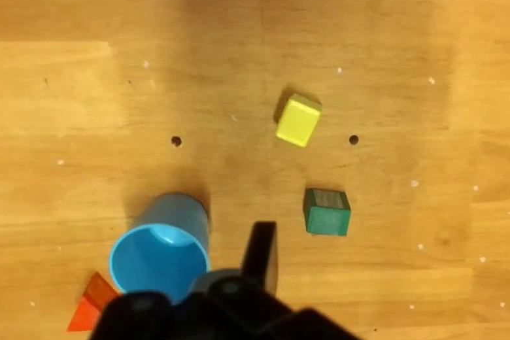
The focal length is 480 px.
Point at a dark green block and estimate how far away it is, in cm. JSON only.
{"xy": [327, 214], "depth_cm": 40.8}
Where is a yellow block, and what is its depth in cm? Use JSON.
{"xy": [299, 119], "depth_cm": 37.1}
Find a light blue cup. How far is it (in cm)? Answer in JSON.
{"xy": [160, 258], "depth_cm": 42.1}
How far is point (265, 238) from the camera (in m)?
0.14
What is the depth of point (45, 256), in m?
0.46
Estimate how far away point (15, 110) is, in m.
0.40
